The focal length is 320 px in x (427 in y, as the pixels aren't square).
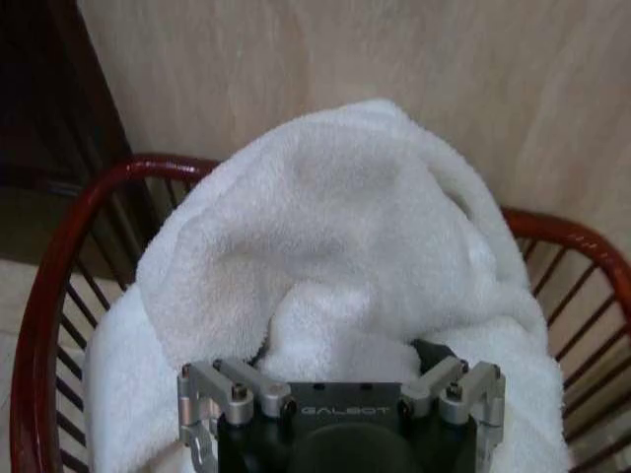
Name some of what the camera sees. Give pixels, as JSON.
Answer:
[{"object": "towel", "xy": [335, 256]}]

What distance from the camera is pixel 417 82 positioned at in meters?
0.219

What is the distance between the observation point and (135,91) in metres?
0.253

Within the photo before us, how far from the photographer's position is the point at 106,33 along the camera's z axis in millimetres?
229

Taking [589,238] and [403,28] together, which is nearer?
[403,28]

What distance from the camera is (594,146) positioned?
22.7 centimetres

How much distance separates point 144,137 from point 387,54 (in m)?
0.211

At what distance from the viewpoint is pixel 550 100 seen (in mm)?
213

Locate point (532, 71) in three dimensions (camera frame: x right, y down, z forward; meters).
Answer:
(0.139, -0.084, 0.205)

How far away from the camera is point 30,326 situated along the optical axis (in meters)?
0.190

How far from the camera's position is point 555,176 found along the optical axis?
0.243 m

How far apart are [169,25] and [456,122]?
0.211m

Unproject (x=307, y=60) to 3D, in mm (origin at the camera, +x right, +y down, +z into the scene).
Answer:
(-8, -95, 221)

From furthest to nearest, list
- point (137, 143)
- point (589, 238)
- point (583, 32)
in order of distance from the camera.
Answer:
point (137, 143) → point (589, 238) → point (583, 32)

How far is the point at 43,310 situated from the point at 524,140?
337 millimetres

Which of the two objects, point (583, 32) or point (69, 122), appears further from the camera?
point (69, 122)

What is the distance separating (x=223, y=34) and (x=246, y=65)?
2.1 centimetres

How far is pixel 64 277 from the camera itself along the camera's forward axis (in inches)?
8.38
